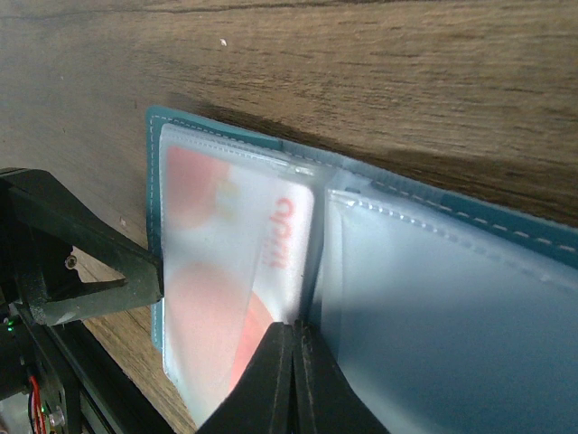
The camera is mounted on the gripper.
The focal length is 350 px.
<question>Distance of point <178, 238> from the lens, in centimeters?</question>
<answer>11.4 cm</answer>
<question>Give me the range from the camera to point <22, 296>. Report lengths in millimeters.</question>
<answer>150 mm</answer>
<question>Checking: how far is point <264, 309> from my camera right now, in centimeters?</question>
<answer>9.2 cm</answer>
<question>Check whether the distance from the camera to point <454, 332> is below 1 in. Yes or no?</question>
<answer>No</answer>
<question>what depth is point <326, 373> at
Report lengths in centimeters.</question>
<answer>6.4 cm</answer>
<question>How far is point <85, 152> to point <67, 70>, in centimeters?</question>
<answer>4.5 cm</answer>
